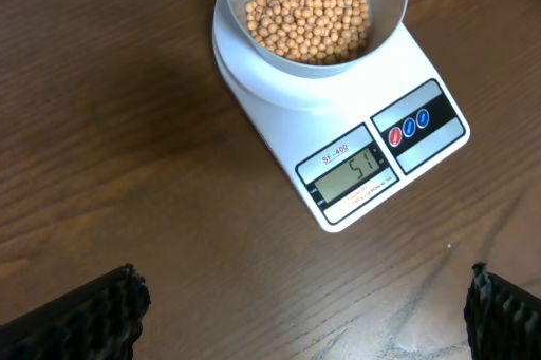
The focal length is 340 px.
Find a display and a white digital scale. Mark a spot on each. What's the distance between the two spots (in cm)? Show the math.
Display: at (359, 166), depth: about 27.2 cm
White digital scale: at (359, 128), depth: about 27.3 cm
Difference across the image: about 3.0 cm
Depth difference = 27.3 - 27.2 = 0.1 cm
Straight-line distance = sqrt(difference across the image^2 + depth difference^2) = sqrt(3.0^2 + 0.1^2) = 3.0 cm
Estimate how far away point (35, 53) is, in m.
0.277
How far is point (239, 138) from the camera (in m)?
0.284
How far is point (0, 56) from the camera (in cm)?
27.4
